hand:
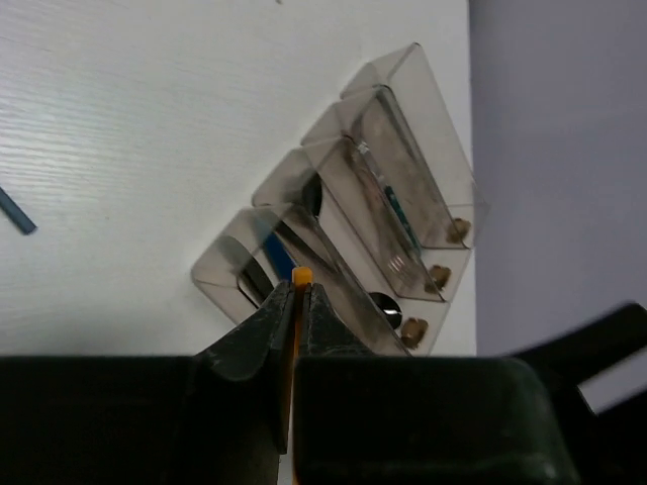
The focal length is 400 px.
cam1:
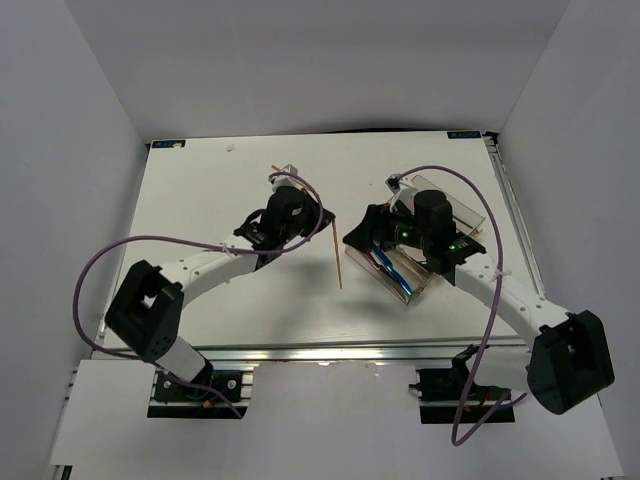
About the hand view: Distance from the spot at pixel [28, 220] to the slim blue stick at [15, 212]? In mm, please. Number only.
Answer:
7
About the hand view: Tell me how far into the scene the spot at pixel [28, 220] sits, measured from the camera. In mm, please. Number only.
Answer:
217
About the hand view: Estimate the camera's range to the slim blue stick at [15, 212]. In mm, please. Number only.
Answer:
213
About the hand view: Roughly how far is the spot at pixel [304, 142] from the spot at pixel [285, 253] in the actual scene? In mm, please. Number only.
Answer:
104
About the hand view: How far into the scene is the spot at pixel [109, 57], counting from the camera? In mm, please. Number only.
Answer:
247
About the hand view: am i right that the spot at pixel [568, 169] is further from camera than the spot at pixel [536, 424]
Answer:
yes
